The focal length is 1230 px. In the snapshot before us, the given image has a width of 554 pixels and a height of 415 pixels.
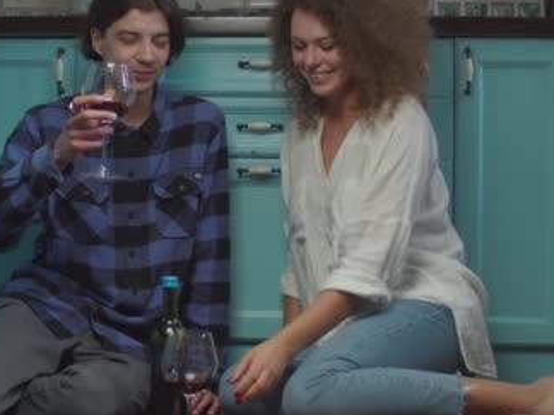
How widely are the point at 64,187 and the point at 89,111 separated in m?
0.48

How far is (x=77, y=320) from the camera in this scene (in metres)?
2.52

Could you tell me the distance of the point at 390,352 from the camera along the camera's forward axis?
2254 millimetres

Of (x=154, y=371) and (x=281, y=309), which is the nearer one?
(x=154, y=371)

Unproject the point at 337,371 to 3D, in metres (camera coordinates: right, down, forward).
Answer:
(0.11, 0.29, 2.19)

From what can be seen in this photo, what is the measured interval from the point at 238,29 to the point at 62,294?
800mm

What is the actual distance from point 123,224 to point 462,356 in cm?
76

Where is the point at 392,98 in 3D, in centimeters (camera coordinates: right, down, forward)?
(22, -21, 238)

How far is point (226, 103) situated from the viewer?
2.93m

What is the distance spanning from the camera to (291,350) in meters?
2.12

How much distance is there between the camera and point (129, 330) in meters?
2.55

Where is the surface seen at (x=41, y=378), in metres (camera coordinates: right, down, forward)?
(-0.46, 0.33, 2.37)

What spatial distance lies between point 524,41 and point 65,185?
116 cm

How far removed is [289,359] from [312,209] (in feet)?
1.26

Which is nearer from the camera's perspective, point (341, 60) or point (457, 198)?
point (341, 60)

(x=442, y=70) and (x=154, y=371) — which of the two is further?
(x=442, y=70)

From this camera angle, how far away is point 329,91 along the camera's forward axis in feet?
7.93

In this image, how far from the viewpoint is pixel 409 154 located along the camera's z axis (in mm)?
2294

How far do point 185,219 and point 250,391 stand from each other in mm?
653

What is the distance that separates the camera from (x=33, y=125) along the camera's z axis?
2.59m

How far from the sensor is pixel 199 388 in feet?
6.74
